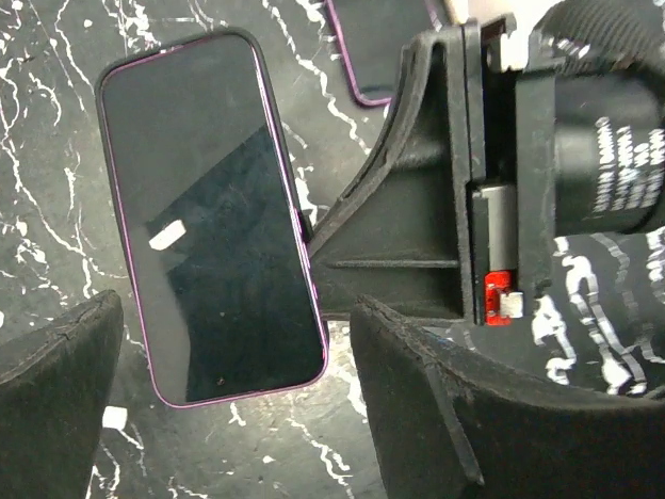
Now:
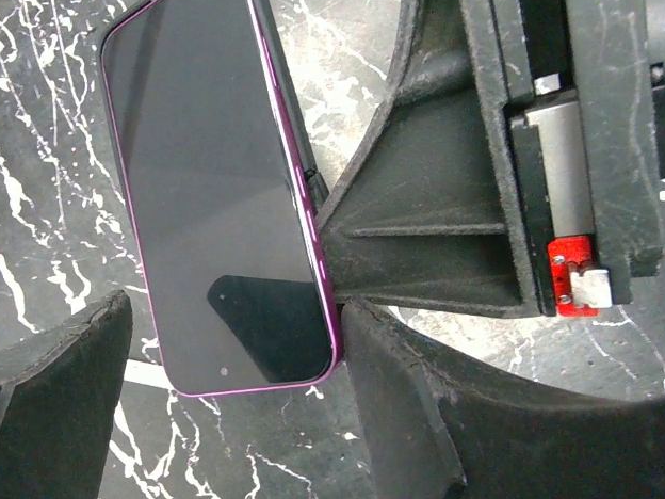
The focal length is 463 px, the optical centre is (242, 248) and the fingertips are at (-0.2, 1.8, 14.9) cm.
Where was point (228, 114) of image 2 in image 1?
[237, 165]
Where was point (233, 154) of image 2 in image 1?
[237, 194]
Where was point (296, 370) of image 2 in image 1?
[293, 374]
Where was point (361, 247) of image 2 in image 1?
[339, 276]
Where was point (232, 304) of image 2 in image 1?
[232, 319]
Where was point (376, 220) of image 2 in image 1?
[355, 254]
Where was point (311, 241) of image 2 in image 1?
[307, 268]
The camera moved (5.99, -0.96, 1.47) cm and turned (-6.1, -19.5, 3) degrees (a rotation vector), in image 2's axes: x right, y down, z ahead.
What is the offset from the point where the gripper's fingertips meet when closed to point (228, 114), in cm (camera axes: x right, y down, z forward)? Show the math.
In image 1: (237, 165)
Lens distortion: small
Corrected for the turn = (237, 165) rotated by (6.1, 19.5, -3) degrees = (396, 102)
Shift in x = 396 - 228 = 168 px
Pixels from centre = 396 - 242 = 154 px
Depth = (focal length * move right - pixels from centre * move ahead) / shift = (463 * 5.99 - 154 * 1.47) / 168 = (2773.37 - 226.38) / 168 = 2546.99 / 168 = 15.2 cm
Right of the camera = (x - centre x) * depth / focal length = (228 - 242) * 15.2 / 463 = -0.5 cm
Down from the camera = (y - centre y) * depth / focal length = (114 - 248) * 15.2 / 463 = -4.4 cm
From the fingertips = (right, down, depth) - fingertips = (-0.5, -4.4, 15.2) - (-0.2, 1.8, 14.9) = (-0.3, -6.2, 0.3) cm
Would closing now pinch that exact spot? no
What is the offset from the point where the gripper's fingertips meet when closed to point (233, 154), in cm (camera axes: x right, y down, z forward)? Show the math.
In image 1: (237, 194)
Lens distortion: small
Corrected for the turn = (237, 194) rotated by (6.1, 19.5, -3) degrees = (397, 134)
Shift in x = 397 - 233 = 164 px
Pixels from centre = 397 - 242 = 155 px
Depth = (focal length * move right - pixels from centre * move ahead) / shift = (463 * 5.99 - 155 * 1.47) / 164 = (2773.37 - 227.85) / 164 = 2545.52 / 164 = 15.5 cm
Right of the camera = (x - centre x) * depth / focal length = (233 - 242) * 15.5 / 463 = -0.3 cm
Down from the camera = (y - centre y) * depth / focal length = (154 - 248) * 15.5 / 463 = -3.1 cm
From the fingertips = (right, down, depth) - fingertips = (-0.3, -3.1, 15.5) - (-0.2, 1.8, 14.9) = (-0.1, -4.9, 0.6) cm
Would closing now pinch that exact spot? no
